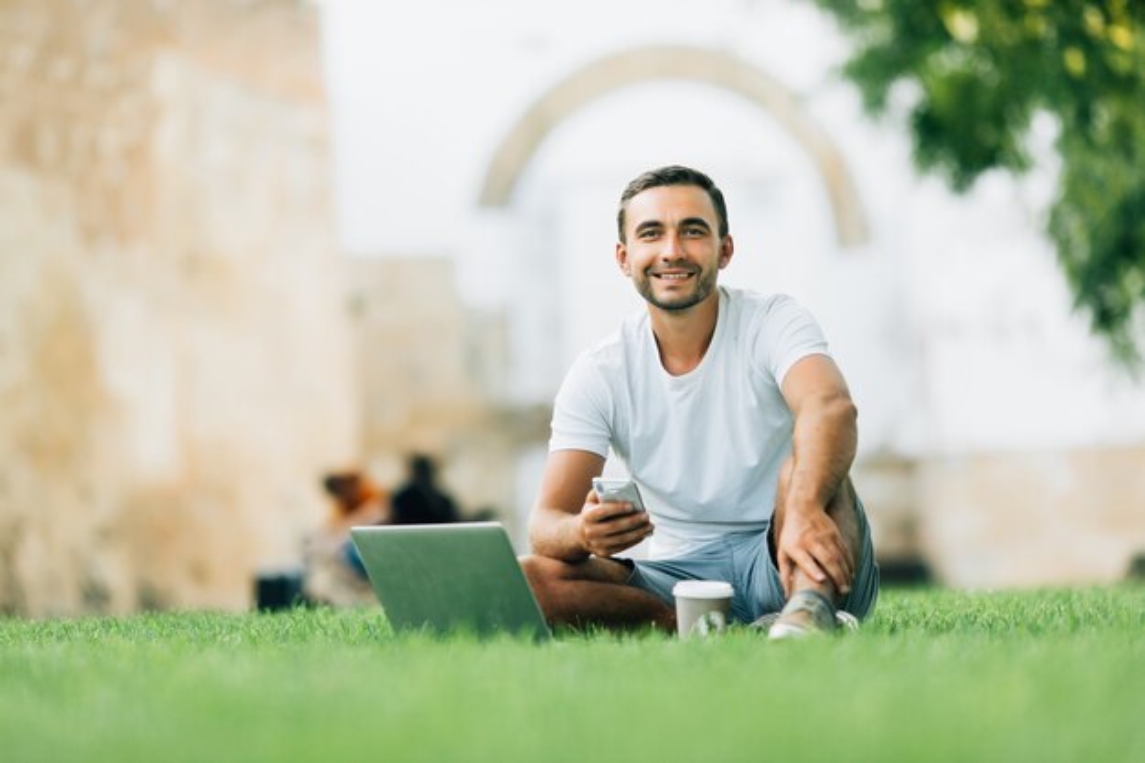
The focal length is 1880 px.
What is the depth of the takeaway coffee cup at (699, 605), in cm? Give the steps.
Edge pixels: (672, 594), (734, 594)
True span: about 14.0 cm
Span in pixels = 734 - 672 = 62 px
Depth = focal length * true span / span in pixels = 1880 * 14.0 / 62 = 424.5 cm
